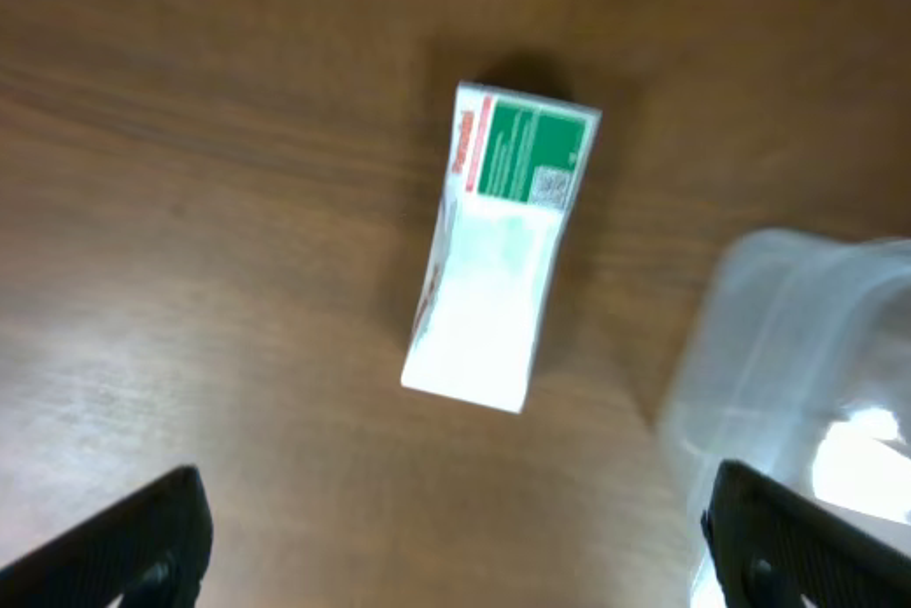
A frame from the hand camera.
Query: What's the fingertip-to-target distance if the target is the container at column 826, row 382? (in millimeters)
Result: 228
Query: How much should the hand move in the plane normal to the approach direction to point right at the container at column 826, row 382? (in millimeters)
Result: right 163 and down 75
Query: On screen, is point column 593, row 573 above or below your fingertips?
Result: below
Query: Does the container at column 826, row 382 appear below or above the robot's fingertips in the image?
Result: above
